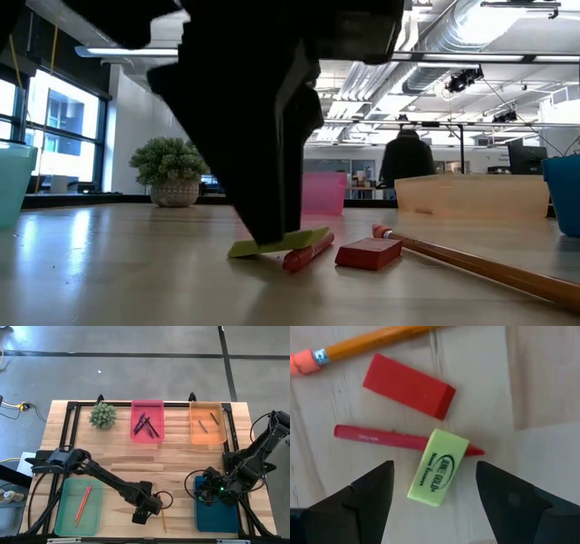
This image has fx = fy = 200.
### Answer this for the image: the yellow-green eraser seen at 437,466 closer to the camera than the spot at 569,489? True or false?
true

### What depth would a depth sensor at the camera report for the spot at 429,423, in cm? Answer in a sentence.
In camera coordinates, the spot at 429,423 has a depth of 12.0 centimeters.

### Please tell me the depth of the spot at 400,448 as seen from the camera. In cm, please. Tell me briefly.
The camera depth at the spot at 400,448 is 12.0 centimeters.

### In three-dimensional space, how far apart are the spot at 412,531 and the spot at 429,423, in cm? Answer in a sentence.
From the spot at 412,531 to the spot at 429,423 it is 7.2 centimeters.

